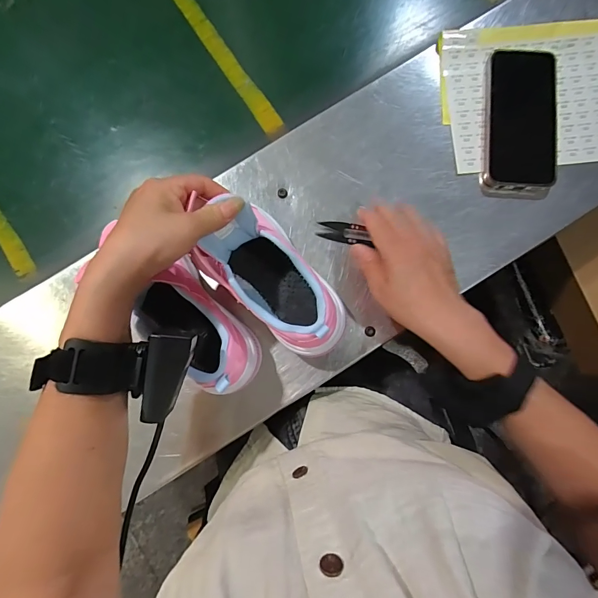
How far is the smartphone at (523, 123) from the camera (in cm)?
42.7
